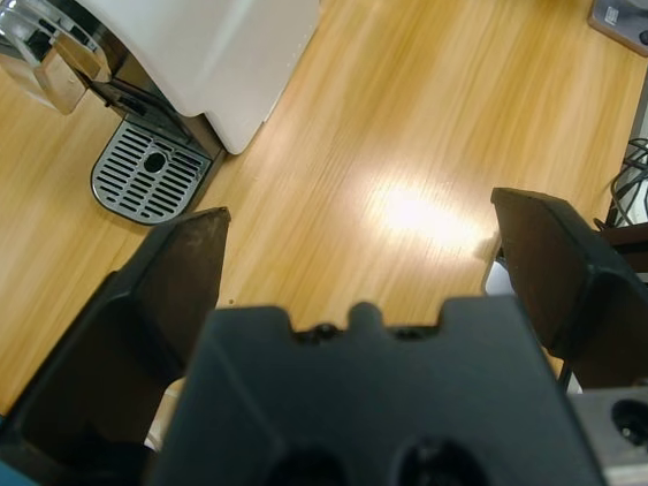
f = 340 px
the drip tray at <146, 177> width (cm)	8.3
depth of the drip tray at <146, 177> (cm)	29.5
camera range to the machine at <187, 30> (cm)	18.0
